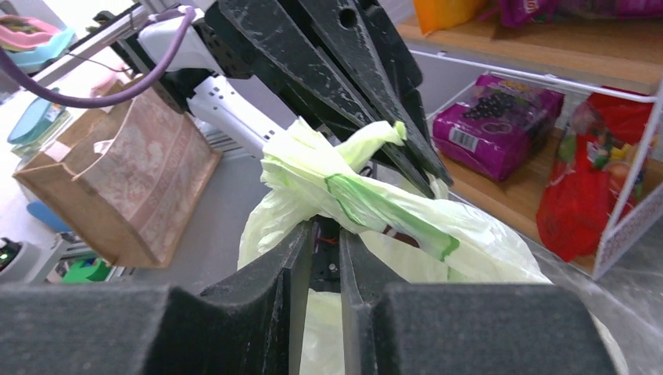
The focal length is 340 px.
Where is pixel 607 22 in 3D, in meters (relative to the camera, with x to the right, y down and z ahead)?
(0.223, -0.135, 0.276)

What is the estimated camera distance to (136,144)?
0.606 m

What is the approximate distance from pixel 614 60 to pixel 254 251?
0.287 m

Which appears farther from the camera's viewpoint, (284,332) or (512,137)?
(512,137)

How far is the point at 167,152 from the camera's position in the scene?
0.692 metres

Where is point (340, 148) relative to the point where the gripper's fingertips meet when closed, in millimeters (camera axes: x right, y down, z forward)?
(7, -34, -14)

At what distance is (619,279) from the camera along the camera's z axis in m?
0.374

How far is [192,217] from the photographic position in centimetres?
75.0

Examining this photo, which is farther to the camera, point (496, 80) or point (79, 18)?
point (79, 18)

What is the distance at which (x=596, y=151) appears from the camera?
1.117ft

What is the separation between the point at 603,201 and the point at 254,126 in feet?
1.370

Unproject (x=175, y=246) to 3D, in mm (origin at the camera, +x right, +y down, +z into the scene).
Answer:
(-336, 126, 700)

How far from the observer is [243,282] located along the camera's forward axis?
80 millimetres

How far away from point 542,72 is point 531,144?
234 mm

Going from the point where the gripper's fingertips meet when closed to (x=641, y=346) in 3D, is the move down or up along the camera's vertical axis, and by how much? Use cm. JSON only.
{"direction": "down", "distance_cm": 13.9}

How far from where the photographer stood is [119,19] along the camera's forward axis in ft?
2.440

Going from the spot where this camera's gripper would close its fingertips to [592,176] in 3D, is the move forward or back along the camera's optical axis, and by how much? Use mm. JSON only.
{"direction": "forward", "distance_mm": 174}

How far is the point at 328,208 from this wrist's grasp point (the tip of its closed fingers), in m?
0.021

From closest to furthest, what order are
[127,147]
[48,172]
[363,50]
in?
1. [363,50]
2. [48,172]
3. [127,147]

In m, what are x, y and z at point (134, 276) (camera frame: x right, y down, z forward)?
(-0.414, 0.186, 0.687)

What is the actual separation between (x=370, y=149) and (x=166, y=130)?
0.686 m

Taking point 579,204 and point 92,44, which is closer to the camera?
point 579,204

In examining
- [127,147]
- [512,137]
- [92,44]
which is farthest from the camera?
[92,44]

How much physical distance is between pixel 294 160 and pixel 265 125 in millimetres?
374

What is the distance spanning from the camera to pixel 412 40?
396mm

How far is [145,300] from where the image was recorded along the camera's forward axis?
0.032m

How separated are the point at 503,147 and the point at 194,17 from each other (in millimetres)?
406
